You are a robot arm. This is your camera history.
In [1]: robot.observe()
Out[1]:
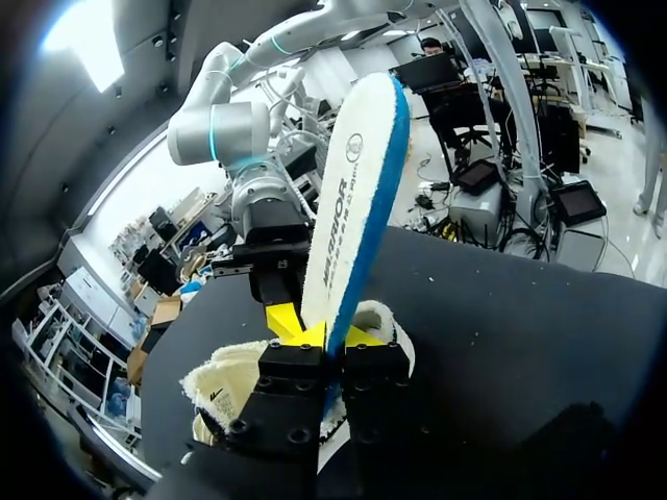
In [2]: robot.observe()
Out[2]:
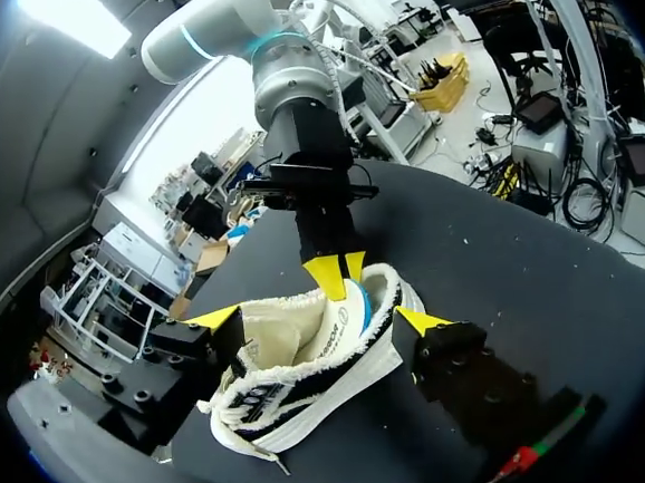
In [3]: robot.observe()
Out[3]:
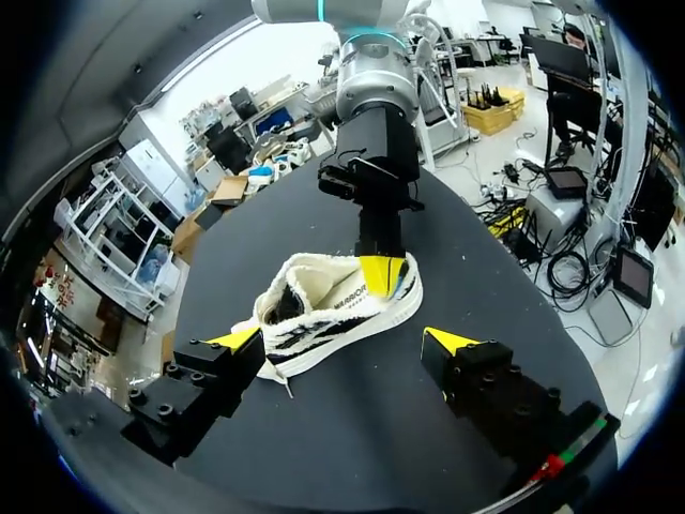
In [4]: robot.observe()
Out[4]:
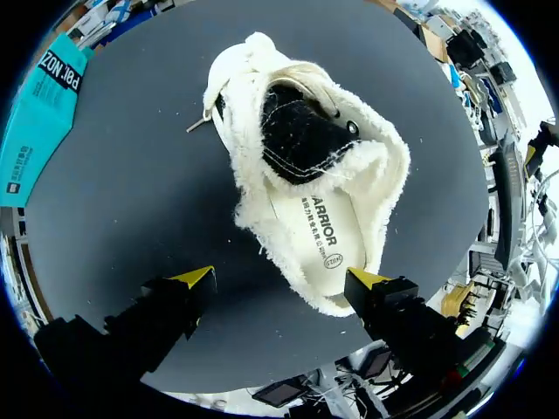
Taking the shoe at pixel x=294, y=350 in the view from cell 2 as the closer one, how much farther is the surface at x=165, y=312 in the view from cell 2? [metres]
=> 2.716
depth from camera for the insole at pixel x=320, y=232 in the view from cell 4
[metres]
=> 0.145
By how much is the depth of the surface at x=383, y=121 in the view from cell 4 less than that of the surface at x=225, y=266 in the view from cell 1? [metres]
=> 0.106
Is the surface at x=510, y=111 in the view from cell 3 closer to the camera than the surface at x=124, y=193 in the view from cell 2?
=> yes
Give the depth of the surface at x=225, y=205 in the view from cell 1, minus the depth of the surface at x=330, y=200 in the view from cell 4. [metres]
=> 0.946
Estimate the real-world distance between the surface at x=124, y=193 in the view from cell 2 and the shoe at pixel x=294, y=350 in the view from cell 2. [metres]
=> 5.600
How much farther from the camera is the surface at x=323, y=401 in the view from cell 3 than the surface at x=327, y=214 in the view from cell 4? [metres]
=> 0.076
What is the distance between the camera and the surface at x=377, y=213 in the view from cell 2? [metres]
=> 0.292
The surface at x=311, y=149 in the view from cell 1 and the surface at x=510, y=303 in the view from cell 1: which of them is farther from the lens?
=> surface at x=311, y=149 in the view from cell 1
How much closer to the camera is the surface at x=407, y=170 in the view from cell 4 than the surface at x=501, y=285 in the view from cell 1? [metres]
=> 0.077
